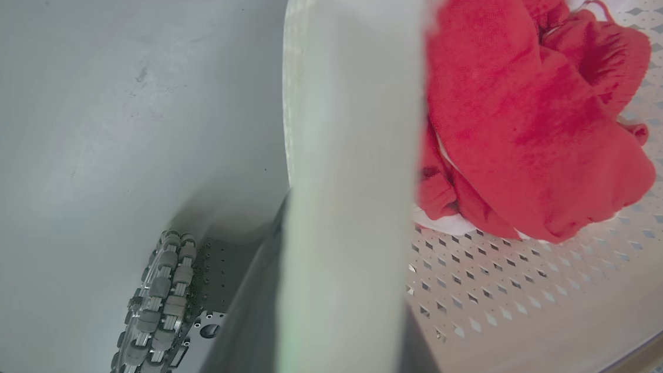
less depth (the spot at (508, 167) vs the spot at (135, 181)):
the spot at (508, 167)
farther target (the spot at (500, 182), the spot at (128, 116)):
the spot at (128, 116)
distance the spot at (135, 181) to the spot at (508, 167):
45 cm
distance between the spot at (128, 116) and the spot at (57, 292):
29 cm
the spot at (473, 168) distance from viewpoint:
20 cm
